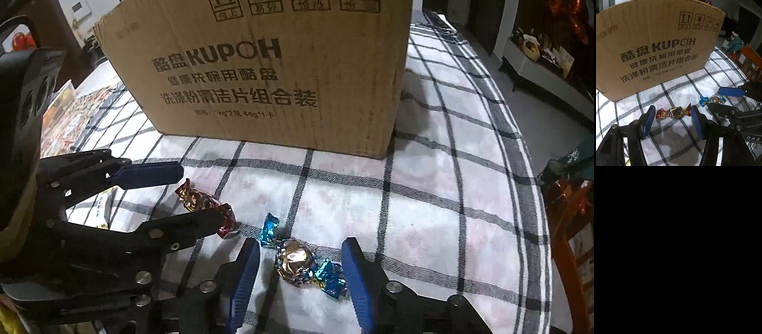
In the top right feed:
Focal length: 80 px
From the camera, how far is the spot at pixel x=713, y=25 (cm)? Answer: It's about 9.1 cm away.
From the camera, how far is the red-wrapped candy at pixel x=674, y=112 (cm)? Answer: It's about 11.5 cm away.
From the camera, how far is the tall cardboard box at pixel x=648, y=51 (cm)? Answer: It's about 8.3 cm away.
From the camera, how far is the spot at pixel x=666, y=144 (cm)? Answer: It's about 9.7 cm away.
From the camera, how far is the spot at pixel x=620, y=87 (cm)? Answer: It's about 10.0 cm away.
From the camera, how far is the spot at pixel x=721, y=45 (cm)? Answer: It's about 201.0 cm away.
